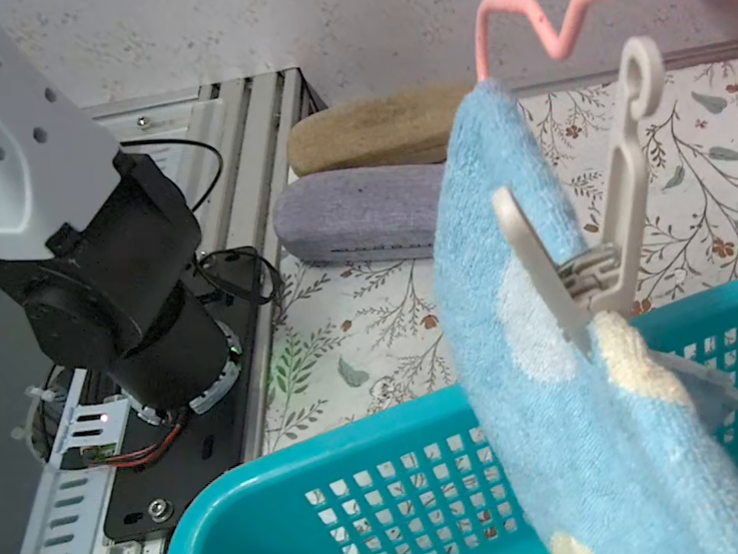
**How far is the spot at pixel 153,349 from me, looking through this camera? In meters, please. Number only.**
0.423

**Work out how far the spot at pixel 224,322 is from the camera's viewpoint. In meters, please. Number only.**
0.504

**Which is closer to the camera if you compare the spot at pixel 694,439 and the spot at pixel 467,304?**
spot at pixel 694,439

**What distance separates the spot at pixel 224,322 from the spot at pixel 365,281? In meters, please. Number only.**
0.096

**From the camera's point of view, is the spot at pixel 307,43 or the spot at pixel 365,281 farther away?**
spot at pixel 307,43

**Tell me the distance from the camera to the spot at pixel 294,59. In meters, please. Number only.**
0.694

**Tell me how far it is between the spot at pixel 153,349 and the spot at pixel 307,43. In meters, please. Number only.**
0.354

